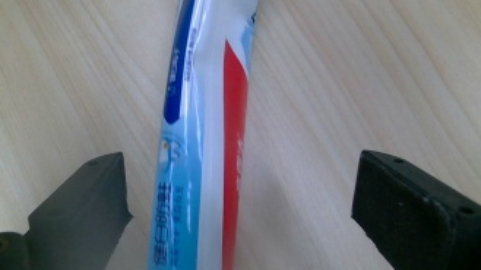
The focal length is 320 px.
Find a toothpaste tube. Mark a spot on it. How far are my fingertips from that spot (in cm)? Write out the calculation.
Where the fingertips would meet: pixel (236, 169), depth ≈ 11.2 cm
Toothpaste tube: pixel (206, 158), depth ≈ 12.8 cm
Ahead = object depth - fingertip depth = 12.8 - 11.2 = 1.6 cm
Right of the fingertips ≈ -1.1 cm
Down from the fingertips ≈ -0.4 cm
Straight-line distance = √(ahead² + right² + down²) = √(1.6² + (-1.1)² + (-0.4)²) = 2.0 cm
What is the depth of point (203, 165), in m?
0.128
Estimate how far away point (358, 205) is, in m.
0.097
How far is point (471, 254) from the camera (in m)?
0.065
